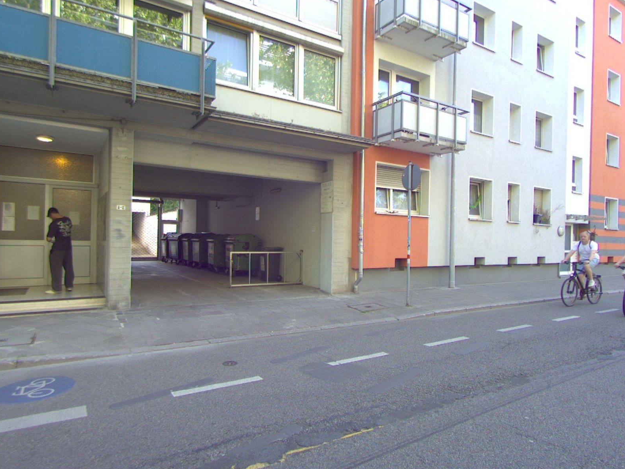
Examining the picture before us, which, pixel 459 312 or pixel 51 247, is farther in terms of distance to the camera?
pixel 459 312

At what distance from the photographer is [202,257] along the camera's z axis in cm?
1586

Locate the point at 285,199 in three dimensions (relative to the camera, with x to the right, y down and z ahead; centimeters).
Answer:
(-88, -106, 1235)

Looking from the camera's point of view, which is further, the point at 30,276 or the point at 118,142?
the point at 30,276

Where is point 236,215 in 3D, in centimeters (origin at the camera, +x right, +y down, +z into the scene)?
(-309, -73, 1562)

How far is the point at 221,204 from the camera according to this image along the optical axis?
56.2 feet

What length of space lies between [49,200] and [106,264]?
299cm

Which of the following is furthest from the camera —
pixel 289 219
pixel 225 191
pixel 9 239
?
pixel 225 191

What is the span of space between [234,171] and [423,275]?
257 inches

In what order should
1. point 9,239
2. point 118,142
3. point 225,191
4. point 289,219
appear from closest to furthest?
1. point 118,142
2. point 9,239
3. point 289,219
4. point 225,191

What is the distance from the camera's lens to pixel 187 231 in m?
17.9

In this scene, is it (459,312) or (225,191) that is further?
(225,191)

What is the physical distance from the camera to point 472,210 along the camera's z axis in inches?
551

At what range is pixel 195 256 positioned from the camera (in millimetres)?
16022

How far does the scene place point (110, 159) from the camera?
281 inches

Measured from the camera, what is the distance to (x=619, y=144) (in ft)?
63.1

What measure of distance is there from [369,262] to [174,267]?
8.31m

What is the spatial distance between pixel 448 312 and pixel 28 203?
965cm

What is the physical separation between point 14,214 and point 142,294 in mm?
3360

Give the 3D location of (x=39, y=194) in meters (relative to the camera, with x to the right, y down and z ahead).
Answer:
(-6.26, -0.89, 8.57)

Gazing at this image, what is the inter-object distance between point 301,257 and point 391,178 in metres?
3.45

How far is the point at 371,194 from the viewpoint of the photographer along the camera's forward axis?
10.6 m

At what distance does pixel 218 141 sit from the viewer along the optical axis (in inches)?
337
